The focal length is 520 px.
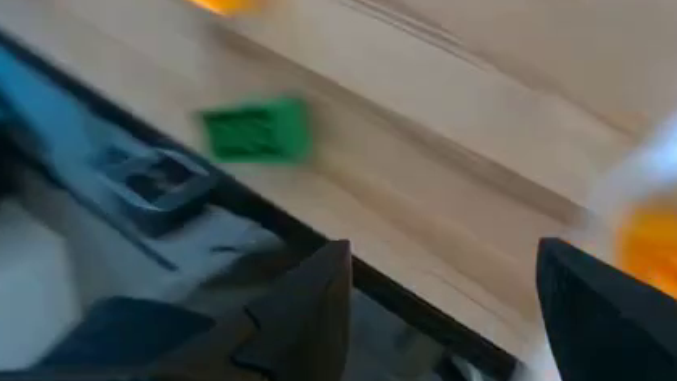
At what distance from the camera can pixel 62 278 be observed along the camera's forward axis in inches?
118.51

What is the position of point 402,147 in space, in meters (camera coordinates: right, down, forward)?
(0.031, -0.020, 0.247)

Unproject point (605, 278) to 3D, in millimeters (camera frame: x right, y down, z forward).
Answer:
(43, 14, 81)

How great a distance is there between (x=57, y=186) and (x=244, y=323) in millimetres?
2916

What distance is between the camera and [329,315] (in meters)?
0.084

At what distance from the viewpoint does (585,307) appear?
0.262ft

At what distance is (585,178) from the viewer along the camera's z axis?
0.198 m

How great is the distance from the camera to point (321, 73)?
0.851 ft

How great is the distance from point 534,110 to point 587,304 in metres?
0.137

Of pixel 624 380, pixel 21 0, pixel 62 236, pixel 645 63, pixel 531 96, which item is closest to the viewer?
pixel 624 380

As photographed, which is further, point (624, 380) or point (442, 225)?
point (442, 225)

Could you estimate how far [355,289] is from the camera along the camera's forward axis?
307 mm

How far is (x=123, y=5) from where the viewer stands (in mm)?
335

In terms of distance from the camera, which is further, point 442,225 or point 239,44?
point 239,44

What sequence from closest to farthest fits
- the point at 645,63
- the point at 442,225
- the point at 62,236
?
the point at 645,63, the point at 442,225, the point at 62,236

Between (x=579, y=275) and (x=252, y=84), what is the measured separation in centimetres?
23.8

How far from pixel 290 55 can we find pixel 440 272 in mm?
133

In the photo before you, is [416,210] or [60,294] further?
[60,294]

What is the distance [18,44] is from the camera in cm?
44.0

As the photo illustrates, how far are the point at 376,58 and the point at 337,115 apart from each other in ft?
0.130

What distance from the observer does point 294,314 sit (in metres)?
0.074

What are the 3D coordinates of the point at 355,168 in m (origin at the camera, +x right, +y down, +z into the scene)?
(0.010, -0.011, 0.271)

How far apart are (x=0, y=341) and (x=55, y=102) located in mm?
2942
